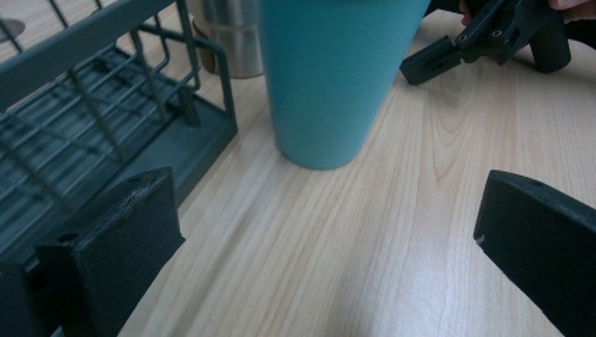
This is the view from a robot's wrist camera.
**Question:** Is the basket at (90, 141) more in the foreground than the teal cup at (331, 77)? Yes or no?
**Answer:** No.

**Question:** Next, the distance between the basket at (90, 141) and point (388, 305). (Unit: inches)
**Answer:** Approximately 6.6 inches.

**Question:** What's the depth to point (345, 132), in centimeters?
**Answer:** Around 16.1 centimeters.

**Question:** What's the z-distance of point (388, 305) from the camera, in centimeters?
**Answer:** Point (388, 305) sits about 14.2 centimeters away.

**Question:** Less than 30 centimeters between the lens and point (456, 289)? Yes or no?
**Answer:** Yes.

